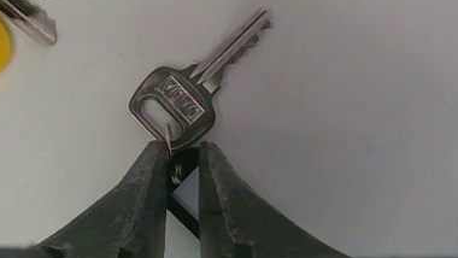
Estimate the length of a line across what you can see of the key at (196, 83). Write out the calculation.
Actual span ~ 5.2 cm
Edge pixels: (151, 133), (265, 9)
Span in the image = sqrt((265 - 151)**2 + (133 - 9)**2) = 168 px
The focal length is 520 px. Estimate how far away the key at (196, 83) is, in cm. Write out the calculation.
Distance = focal length * actual span / span in the image = 520 * 5.2 / 168 = 16.1 cm
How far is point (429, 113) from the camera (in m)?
0.162
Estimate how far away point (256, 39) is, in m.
0.162
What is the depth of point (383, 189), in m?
0.159
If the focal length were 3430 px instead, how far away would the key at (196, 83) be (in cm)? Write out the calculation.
Distance = focal length * actual span / span in the image = 3430 * 5.2 / 168 = 106.2 cm
